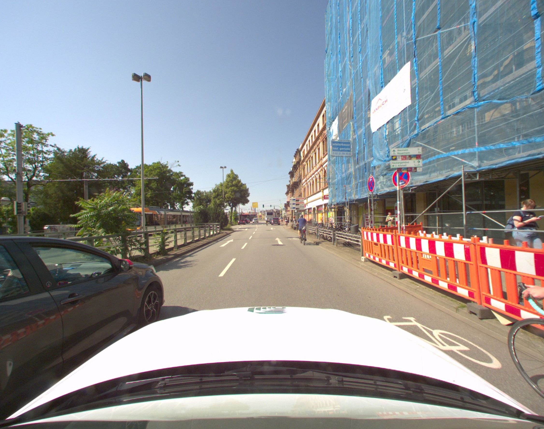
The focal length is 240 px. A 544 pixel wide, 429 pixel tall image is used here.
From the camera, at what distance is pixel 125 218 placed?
7661 mm

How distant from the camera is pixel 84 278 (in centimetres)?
233

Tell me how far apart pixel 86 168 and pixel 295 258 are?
3263 cm

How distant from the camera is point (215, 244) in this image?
15495 mm

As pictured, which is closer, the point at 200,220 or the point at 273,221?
the point at 200,220

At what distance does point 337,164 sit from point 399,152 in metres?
13.9

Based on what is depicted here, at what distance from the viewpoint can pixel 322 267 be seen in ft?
24.2

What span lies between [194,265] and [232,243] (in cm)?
713

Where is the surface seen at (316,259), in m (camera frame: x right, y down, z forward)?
(1.61, 1.65, 8.68)

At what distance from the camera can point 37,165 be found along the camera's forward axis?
124ft

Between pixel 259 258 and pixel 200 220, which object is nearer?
pixel 259 258

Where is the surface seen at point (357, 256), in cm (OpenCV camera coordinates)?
(312, 154, 870)

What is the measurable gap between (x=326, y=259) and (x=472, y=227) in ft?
14.1

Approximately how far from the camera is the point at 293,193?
218 ft

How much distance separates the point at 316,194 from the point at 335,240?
75.2 feet

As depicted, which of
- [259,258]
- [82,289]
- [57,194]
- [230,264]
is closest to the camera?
[82,289]

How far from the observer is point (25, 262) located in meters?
1.81

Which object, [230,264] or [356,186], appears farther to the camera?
[356,186]

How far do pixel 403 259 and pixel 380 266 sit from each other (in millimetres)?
1471

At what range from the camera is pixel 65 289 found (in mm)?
2148

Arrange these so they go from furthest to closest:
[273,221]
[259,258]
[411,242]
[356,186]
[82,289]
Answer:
[273,221] > [356,186] > [259,258] > [411,242] > [82,289]

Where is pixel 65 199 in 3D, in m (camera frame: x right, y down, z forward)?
(-25.02, -1.74, 27.54)

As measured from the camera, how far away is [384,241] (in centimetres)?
633
